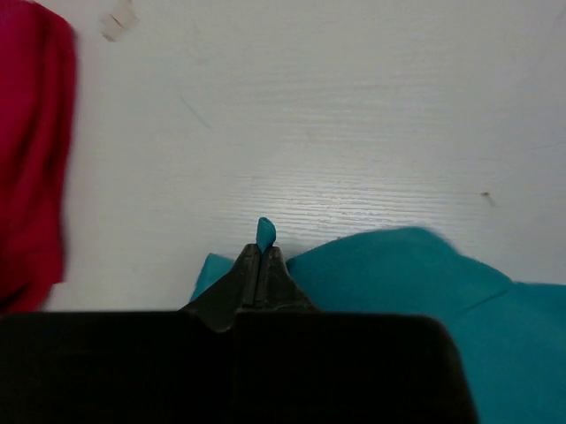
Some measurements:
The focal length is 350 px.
Q1. Compute the depth of the spot at pixel x=394, y=51 in camera coordinates. (in cm)
A1. 21.2 centimetres.

Q2. the camera and the spot at pixel x=535, y=41 less than 45 centimetres apart?
A2. Yes.

Q3. Between the spot at pixel x=115, y=188 and the spot at pixel x=555, y=333, what's closest to the camera?
A3. The spot at pixel x=555, y=333.

Q4. How far away from the viewer does the spot at pixel x=285, y=18 sit? (in cm)
A4. 22.2 centimetres.

Q5. Report the depth value at the spot at pixel x=142, y=210. (in cm)
A5. 22.0 centimetres.

Q6. Distance of the spot at pixel x=326, y=246 from the lens? (in cm)
A6. 20.1 centimetres.

Q7. How distant is the spot at pixel x=555, y=333 from the spot at pixel x=285, y=18? (in cm)
A7. 23.9 centimetres.

